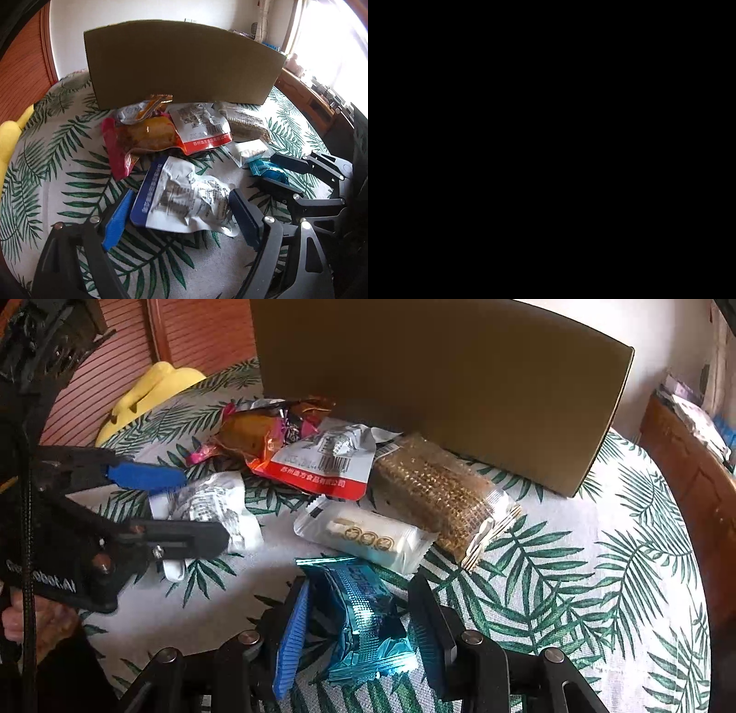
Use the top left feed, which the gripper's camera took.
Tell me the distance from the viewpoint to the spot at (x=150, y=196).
10.1 cm
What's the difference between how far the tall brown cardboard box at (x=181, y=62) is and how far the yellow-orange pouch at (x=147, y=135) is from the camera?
2.9 cm
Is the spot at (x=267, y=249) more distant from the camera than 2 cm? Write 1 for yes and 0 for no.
1
